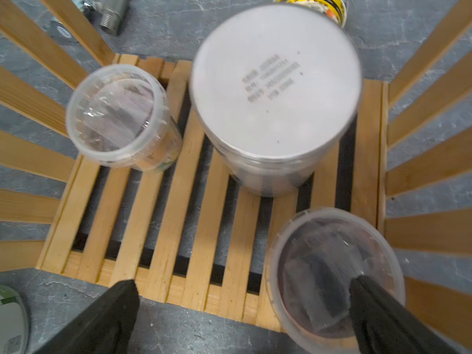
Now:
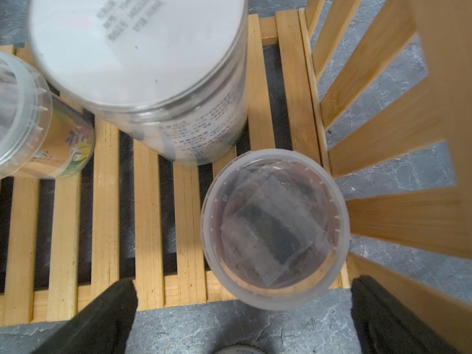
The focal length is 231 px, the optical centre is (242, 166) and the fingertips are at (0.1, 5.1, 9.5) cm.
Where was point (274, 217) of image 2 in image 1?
[333, 272]
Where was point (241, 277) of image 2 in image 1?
[292, 315]
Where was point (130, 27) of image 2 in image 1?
[265, 95]
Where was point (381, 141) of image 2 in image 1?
[447, 235]
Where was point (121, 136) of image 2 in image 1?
[202, 151]
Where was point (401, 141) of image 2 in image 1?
[470, 244]
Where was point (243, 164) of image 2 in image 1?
[315, 217]
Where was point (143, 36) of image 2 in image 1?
[274, 104]
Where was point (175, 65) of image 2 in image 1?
[294, 134]
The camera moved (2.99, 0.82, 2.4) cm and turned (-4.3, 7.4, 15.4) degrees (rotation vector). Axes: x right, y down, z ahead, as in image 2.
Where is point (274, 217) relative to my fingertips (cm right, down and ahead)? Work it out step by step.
Match in image 1: (333, 272)
Lens distortion: small
Corrected for the turn = (333, 272) rotated by (4.3, -7.4, -15.4) degrees = (319, 226)
Parallax in x = 319 - 274 = 45 px
Pixels from centre = 319 - 242 = 77 px
Depth = (focal length * move right - pixels from centre * move ahead) / parallax = (231 * 2.99 - 77 * 2.4) / 45 = (690.69 - 184.8) / 45 = 505.89 / 45 = 11.2 cm
Right of the camera ≈ 1.5 cm
Down from the camera ≈ 2.3 cm
Offset = (right, down, depth) - fingertips = (1.5, 2.3, 11.2) - (0.1, 5.1, 9.5) = (1.4, -2.8, 1.7) cm
Between the fingers? no
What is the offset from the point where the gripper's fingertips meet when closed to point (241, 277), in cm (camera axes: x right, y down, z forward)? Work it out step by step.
Match in image 1: (292, 315)
Lens distortion: small
Corrected for the turn = (292, 315) rotated by (4.3, -7.4, -15.4) degrees = (293, 275)
Parallax in x = 293 - 241 = 52 px
Pixels from centre = 293 - 242 = 51 px
Depth = (focal length * move right - pixels from centre * move ahead) / parallax = (231 * 2.99 - 51 * 2.4) / 52 = (690.69 - 122.4) / 52 = 568.29 / 52 = 10.9 cm
Right of the camera ≈ 0.0 cm
Down from the camera ≈ 4.9 cm
Offset = (right, down, depth) - fingertips = (0.0, 4.9, 10.9) - (0.1, 5.1, 9.5) = (-0.1, -0.2, 1.4) cm
Between the fingers? maybe
